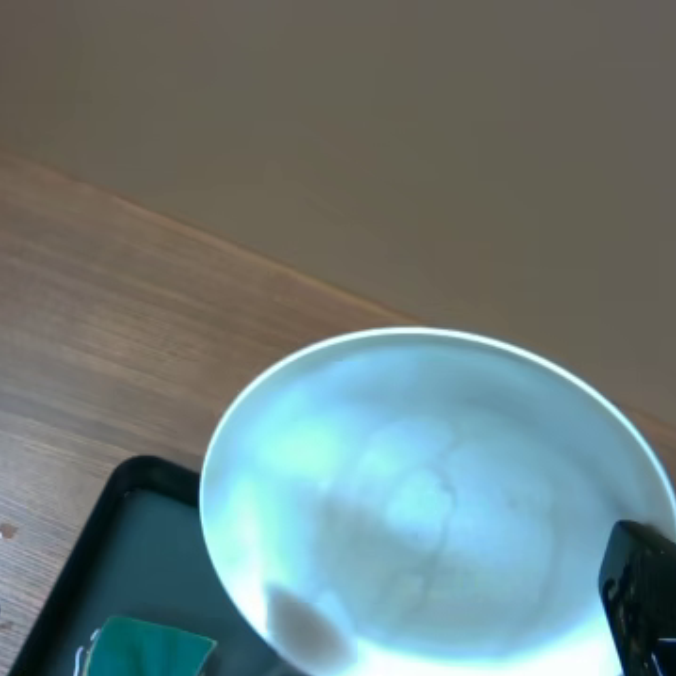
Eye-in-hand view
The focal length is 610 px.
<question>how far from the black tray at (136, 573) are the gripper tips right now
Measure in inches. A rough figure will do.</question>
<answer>approx. 14 in</answer>
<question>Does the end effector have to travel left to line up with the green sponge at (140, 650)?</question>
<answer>yes</answer>
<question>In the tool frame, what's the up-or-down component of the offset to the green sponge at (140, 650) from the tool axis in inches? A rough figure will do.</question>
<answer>down by 10 in</answer>
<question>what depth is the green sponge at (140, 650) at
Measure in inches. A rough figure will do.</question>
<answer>approx. 14 in</answer>
